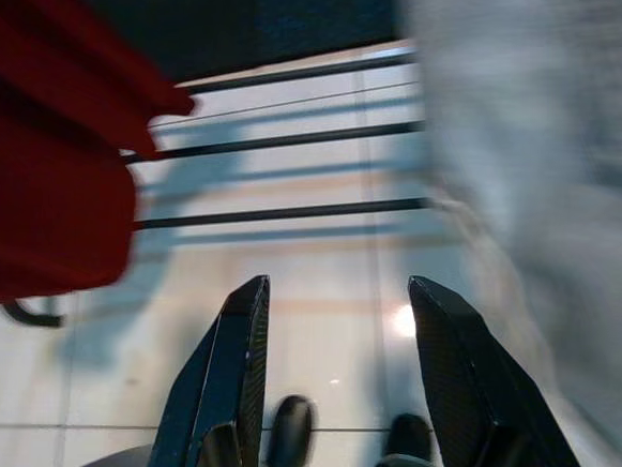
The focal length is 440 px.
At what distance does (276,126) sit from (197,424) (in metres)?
0.725

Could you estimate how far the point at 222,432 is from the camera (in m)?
0.068

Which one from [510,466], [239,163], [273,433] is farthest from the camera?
[239,163]

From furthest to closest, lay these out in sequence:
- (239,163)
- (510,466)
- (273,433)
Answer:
(239,163) → (273,433) → (510,466)

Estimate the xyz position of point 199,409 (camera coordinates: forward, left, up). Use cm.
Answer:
(7.0, 1.8, -2.9)

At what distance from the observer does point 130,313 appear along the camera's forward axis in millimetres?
771

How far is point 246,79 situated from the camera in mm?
764

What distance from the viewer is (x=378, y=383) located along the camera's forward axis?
618mm

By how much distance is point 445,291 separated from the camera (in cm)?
10.1

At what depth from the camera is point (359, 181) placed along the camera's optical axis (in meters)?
0.684

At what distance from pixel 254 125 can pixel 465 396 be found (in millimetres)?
738

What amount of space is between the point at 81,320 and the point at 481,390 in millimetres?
859

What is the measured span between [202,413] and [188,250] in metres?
0.728

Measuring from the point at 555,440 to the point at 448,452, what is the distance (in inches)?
0.73

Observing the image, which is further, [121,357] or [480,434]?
[121,357]

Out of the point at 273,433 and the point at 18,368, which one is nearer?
the point at 273,433

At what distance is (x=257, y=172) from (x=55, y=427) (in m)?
0.606

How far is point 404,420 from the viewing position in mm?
594

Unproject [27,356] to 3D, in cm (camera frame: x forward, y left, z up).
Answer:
(80.7, 54.7, -23.6)

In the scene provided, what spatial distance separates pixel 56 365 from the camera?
79.4 cm

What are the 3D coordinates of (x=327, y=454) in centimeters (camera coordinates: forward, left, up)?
(61.2, -2.3, -31.7)

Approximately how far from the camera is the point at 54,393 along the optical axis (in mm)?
791
